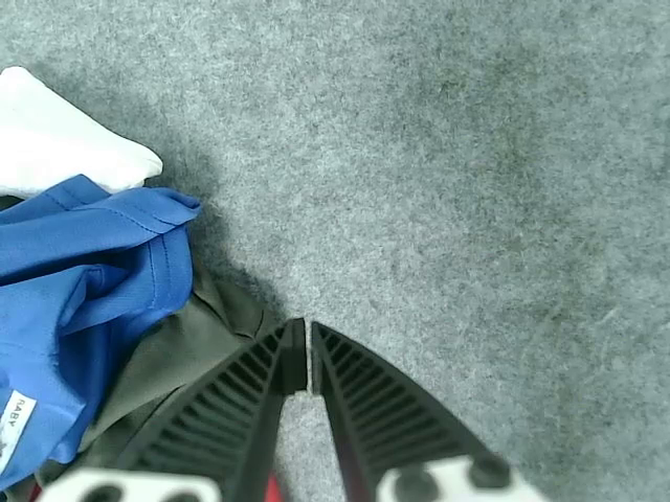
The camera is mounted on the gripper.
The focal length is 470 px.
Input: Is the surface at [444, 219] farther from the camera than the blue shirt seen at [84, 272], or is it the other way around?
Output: surface at [444, 219]
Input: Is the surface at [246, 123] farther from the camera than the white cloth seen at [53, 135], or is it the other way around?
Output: surface at [246, 123]
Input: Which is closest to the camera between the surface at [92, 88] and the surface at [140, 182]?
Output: surface at [140, 182]
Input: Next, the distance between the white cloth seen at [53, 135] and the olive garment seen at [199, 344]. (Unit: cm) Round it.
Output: 12
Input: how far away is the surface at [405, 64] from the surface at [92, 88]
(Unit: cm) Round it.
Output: 17
